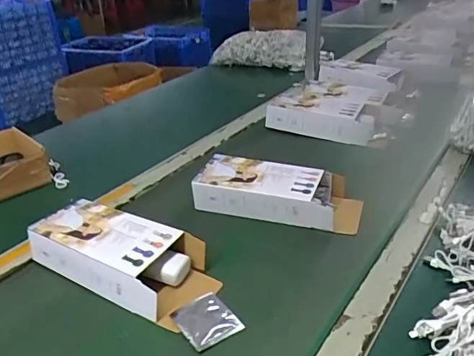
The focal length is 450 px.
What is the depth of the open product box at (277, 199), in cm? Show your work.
Edge pixels: (192, 179), (363, 208)
Actual span ~ 27.3 cm
Span in the image = sqrt((363 - 192)**2 + (208 - 179)**2) = 173 px
Distance = focal length * actual span / span in the image = 450 * 27.3 / 173 = 71.0 cm
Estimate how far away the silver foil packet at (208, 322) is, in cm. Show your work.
Edge pixels: (183, 335), (229, 309)
Actual span ~ 6.1 cm
Span in the image = sqrt((229 - 183)**2 + (335 - 309)**2) = 53 px
Distance = focal length * actual span / span in the image = 450 * 6.1 / 53 = 51.8 cm
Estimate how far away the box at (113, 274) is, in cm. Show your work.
Edge pixels: (52, 214), (215, 292)
Actual span ~ 23.9 cm
Span in the image = sqrt((215 - 52)**2 + (292 - 214)**2) = 181 px
Distance = focal length * actual span / span in the image = 450 * 23.9 / 181 = 59.4 cm
